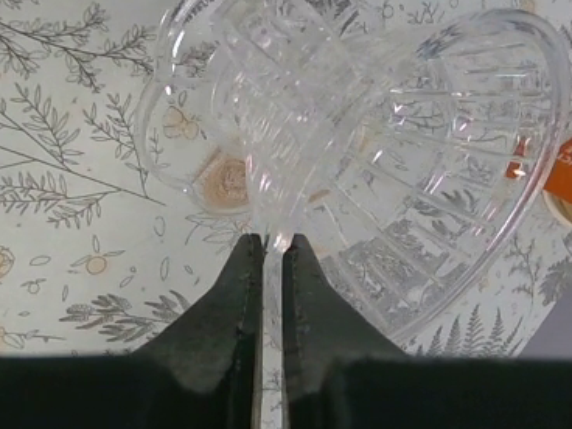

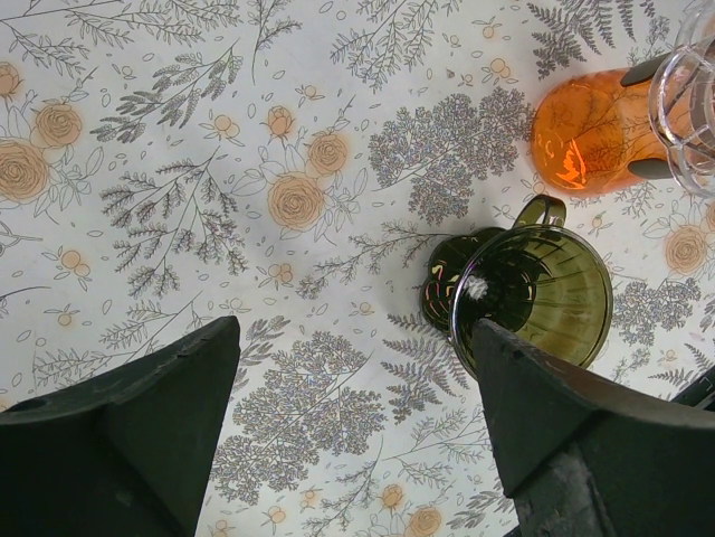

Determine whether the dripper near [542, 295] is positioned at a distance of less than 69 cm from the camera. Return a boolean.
True
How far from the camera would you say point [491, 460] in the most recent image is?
Approx. 36.5 cm.
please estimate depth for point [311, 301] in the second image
Approx. 32.3 cm.
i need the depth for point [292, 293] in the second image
Approx. 32.0 cm.
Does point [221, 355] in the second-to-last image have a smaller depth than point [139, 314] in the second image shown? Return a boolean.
True
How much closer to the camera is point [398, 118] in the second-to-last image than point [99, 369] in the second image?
9.9 cm.
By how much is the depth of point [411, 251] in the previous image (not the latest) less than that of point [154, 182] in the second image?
7.1 cm.
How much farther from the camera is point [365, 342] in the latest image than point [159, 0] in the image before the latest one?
9.6 cm.
